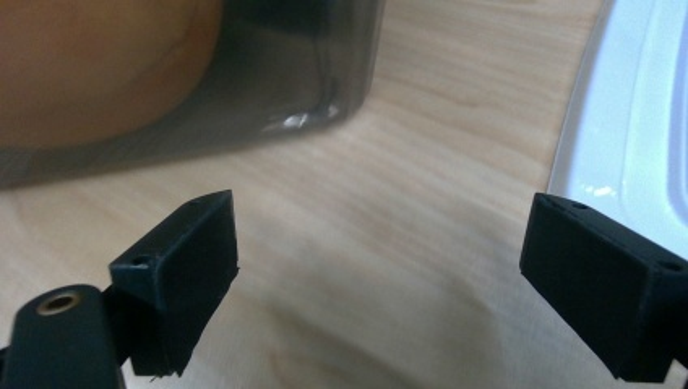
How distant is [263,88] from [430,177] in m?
0.087

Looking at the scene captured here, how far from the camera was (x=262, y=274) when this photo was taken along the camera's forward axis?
11.9cm

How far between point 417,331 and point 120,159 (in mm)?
133

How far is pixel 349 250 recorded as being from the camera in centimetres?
12.2

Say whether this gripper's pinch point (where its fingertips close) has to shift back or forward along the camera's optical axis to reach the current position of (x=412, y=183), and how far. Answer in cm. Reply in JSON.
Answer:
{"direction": "forward", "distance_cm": 2.4}

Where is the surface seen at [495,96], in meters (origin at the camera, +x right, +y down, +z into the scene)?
(0.069, -0.044, 0.159)

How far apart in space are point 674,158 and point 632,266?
4.06 inches

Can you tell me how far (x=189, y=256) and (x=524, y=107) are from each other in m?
0.150

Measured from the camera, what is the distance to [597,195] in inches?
4.66

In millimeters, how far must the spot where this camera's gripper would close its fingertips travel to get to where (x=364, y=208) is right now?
19

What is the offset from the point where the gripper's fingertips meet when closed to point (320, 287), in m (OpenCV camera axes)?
(-0.016, 0.024, 0.004)

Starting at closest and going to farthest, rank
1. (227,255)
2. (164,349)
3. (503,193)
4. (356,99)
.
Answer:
(164,349)
(227,255)
(503,193)
(356,99)

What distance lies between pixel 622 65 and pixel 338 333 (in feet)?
0.542

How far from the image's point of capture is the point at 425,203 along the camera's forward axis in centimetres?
13.1

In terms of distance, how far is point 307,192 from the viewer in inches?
5.31

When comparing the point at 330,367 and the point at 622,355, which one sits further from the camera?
the point at 330,367

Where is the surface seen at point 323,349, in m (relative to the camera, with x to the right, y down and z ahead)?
(-0.006, 0.047, 0.106)

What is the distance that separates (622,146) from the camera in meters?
0.130

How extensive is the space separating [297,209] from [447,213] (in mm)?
55

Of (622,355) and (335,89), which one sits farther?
(335,89)

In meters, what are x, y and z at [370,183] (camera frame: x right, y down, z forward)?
(0.011, -0.004, 0.136)

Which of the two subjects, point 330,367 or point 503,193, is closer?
point 330,367

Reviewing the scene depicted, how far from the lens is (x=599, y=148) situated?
12.9 cm

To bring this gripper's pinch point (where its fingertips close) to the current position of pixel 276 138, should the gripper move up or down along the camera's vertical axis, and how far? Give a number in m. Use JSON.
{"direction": "up", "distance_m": 0.030}

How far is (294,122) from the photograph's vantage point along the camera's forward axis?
15.3cm

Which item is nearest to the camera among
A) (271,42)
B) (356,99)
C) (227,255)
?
(227,255)

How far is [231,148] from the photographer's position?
0.147 metres
